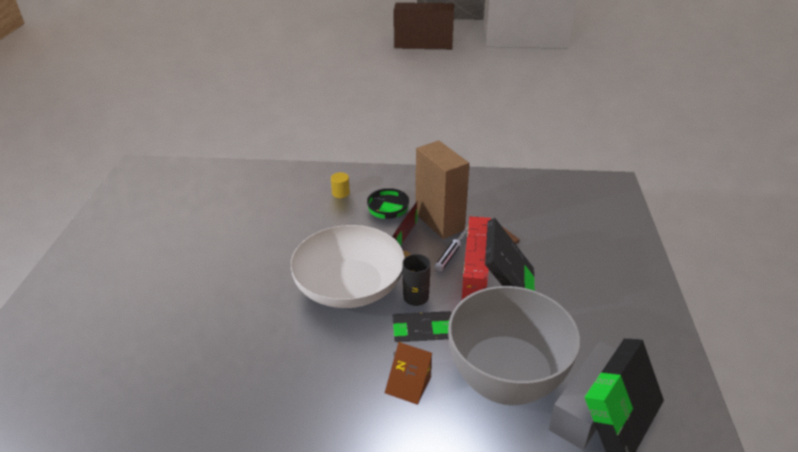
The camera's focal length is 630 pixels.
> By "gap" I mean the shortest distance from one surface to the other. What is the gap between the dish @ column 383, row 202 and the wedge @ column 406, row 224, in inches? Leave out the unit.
0.4
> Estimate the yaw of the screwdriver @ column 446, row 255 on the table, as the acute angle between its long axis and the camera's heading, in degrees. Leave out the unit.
29
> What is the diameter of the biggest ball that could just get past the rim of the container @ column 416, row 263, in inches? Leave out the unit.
1.5
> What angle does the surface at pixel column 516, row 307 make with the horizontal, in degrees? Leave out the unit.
76
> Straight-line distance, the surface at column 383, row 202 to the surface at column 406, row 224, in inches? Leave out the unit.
4.2
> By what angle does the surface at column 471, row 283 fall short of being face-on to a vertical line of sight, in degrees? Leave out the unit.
90
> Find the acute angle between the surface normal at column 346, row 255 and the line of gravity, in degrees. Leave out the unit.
27
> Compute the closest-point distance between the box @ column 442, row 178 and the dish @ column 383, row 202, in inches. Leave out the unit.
0.6
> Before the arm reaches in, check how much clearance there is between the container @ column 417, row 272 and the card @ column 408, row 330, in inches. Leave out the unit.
0.6
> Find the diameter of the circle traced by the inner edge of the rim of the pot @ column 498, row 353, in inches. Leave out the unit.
6.2
